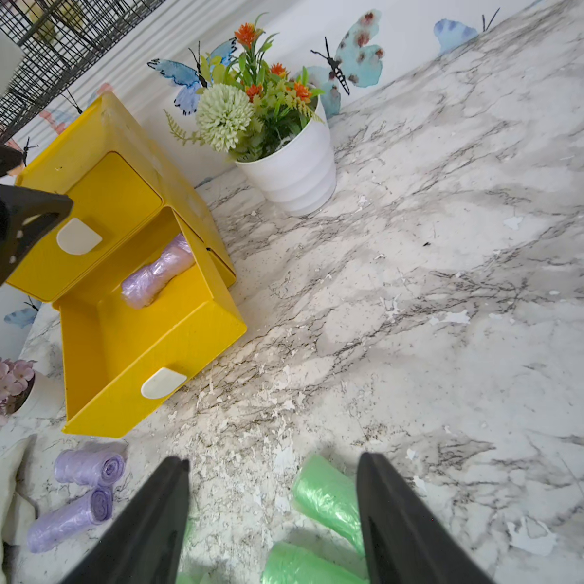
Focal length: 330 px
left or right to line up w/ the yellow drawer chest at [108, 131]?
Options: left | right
left
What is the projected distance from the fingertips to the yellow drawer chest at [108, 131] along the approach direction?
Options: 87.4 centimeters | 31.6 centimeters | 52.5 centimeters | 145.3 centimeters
31.6 centimeters
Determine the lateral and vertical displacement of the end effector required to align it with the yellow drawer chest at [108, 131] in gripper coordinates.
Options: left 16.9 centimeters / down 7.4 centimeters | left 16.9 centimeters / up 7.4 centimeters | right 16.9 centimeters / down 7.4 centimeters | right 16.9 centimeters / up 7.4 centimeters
left 16.9 centimeters / up 7.4 centimeters
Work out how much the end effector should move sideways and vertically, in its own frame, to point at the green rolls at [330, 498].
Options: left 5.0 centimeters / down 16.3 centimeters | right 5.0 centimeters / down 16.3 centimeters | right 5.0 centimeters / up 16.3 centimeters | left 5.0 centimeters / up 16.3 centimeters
right 5.0 centimeters / down 16.3 centimeters
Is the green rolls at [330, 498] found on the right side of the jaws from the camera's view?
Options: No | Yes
Yes
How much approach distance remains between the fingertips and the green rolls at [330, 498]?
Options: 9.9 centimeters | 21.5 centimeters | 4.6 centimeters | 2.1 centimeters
9.9 centimeters
